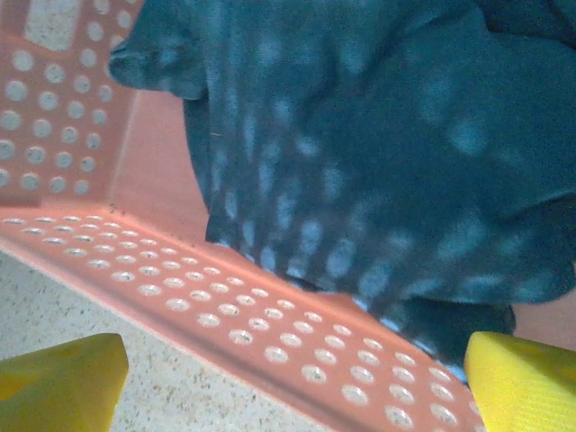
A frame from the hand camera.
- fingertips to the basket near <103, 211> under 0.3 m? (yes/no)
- Yes.
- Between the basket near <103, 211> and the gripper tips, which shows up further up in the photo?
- The basket near <103, 211>.
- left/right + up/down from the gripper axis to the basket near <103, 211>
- Left 12.6 cm; down 2.6 cm.
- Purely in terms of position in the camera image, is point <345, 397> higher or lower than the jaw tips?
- Lower.
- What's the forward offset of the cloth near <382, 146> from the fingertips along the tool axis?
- About 4.8 cm.
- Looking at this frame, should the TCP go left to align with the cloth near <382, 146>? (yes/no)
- No.
